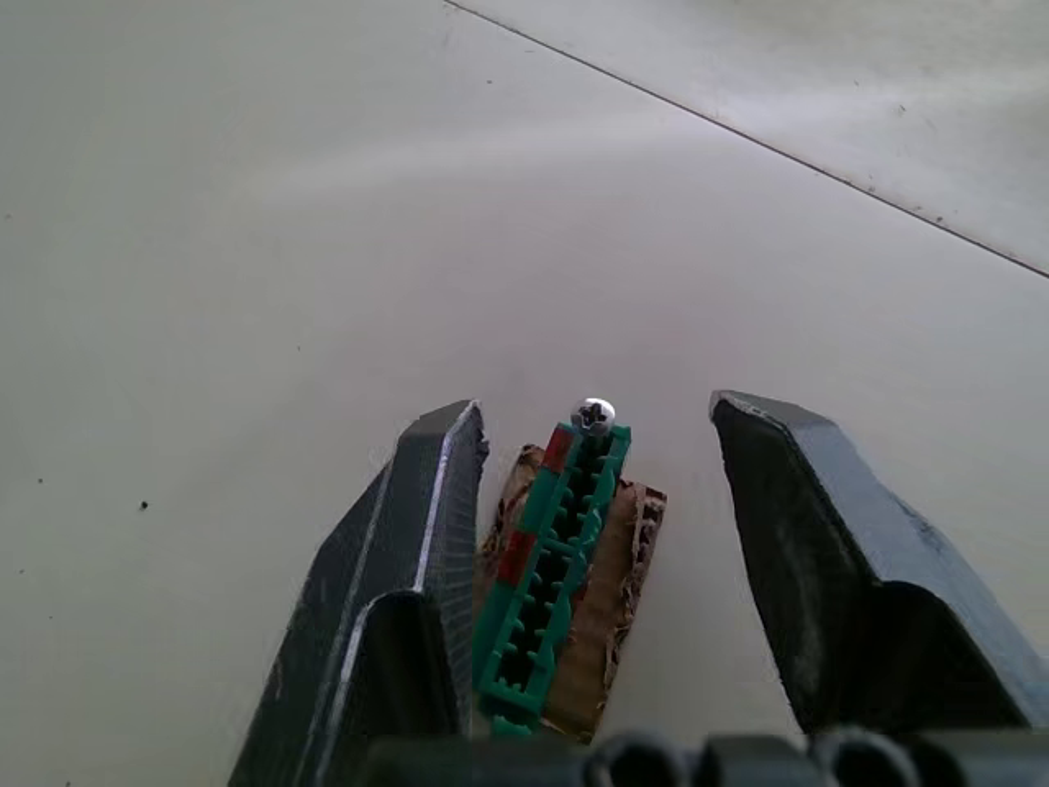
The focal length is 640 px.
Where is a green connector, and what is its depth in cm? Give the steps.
Pixel: (548, 566)
Endpoints: (503, 552), (586, 578)
Size in the image = sqrt((586 - 503)^2 + (578 - 552)^2) = 87 px
Actual size ≈ 1.4 cm
Distance from the camera = focal length * actual size / size in the image = 640 * 1.4 / 87 = 10.3 cm
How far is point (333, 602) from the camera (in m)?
0.061
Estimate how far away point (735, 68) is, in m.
0.186
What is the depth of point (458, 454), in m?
0.083
